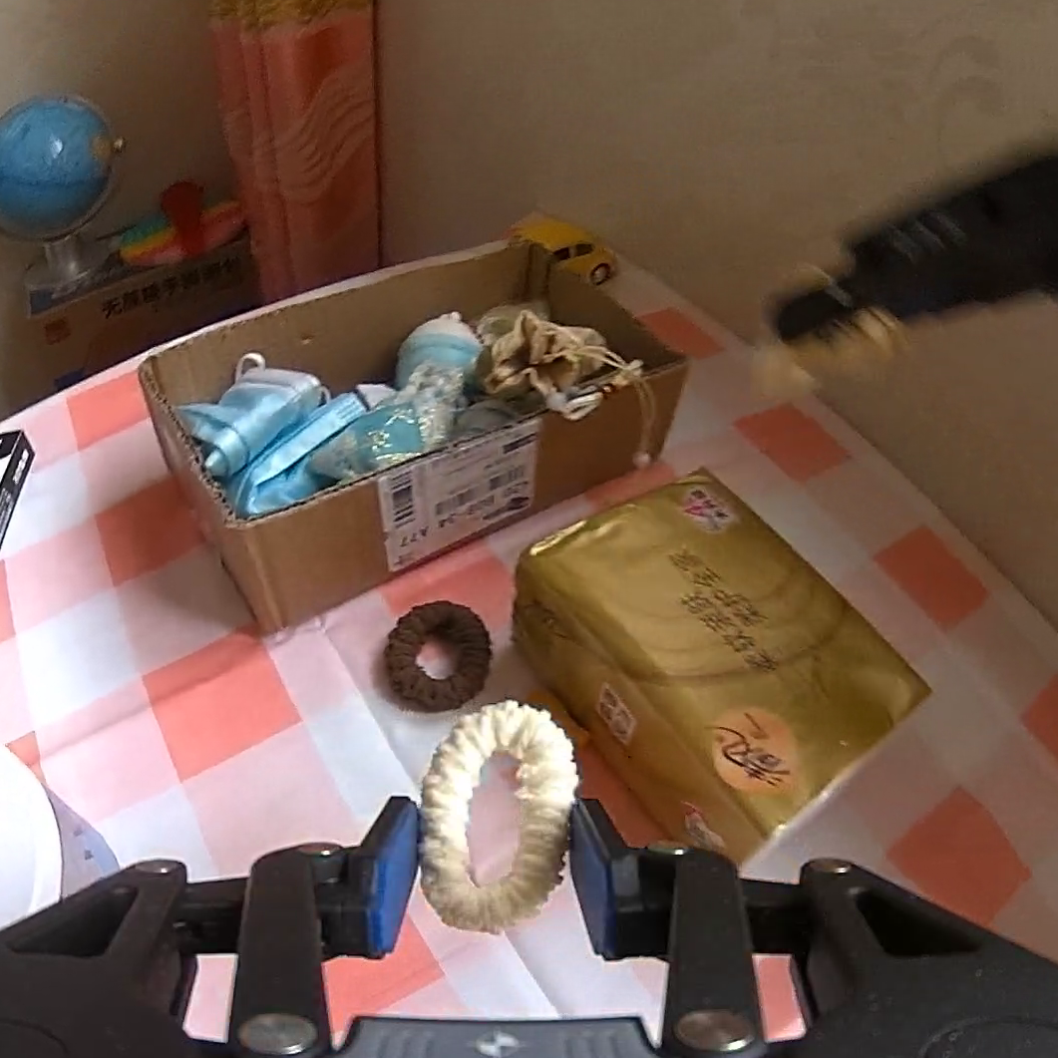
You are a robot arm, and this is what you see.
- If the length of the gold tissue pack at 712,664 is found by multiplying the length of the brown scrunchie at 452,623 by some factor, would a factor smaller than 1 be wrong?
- Yes.
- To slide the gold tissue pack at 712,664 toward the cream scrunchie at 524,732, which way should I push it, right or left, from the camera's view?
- Left.
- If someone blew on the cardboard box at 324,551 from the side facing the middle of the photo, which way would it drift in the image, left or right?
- Left.
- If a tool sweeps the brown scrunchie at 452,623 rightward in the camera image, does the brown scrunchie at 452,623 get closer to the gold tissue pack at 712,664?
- Yes.
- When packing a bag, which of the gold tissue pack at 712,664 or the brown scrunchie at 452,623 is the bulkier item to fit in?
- The gold tissue pack.
